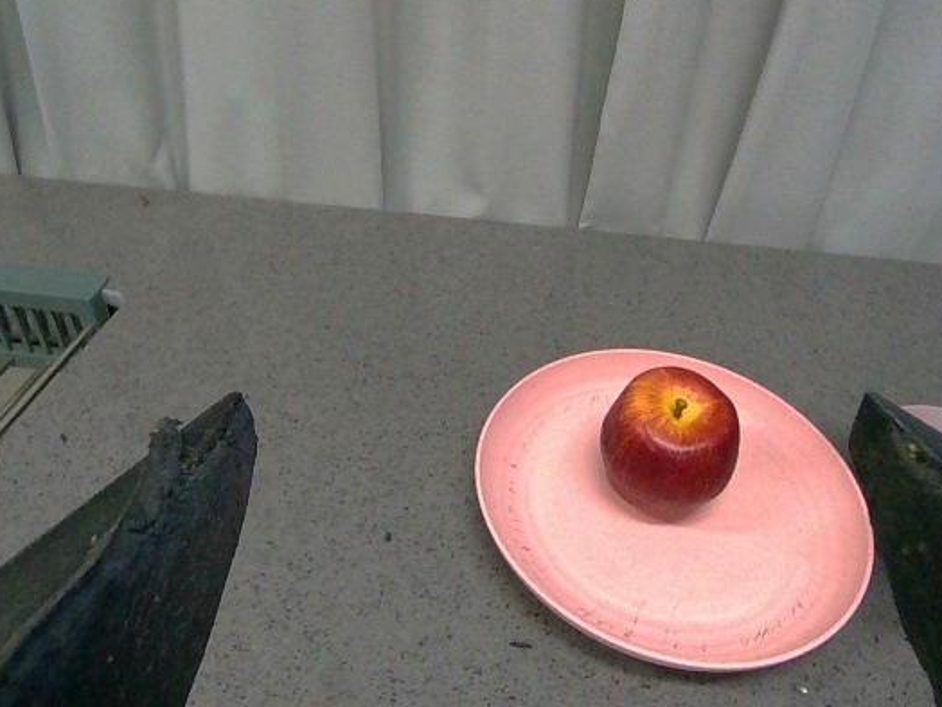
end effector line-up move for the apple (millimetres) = 94 to the right / 198 down
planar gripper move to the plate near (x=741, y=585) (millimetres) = 135 to the right / 273 down
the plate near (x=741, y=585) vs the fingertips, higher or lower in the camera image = lower
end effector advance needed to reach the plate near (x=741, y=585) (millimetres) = 179
